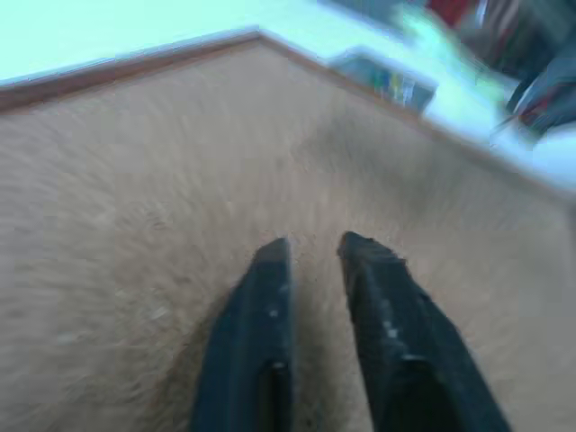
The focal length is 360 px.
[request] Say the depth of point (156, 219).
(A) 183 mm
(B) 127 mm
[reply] B
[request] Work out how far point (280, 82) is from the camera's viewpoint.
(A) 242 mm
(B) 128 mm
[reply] A
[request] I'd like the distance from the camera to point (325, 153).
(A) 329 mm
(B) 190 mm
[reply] B
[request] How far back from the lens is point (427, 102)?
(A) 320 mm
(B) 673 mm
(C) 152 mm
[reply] A
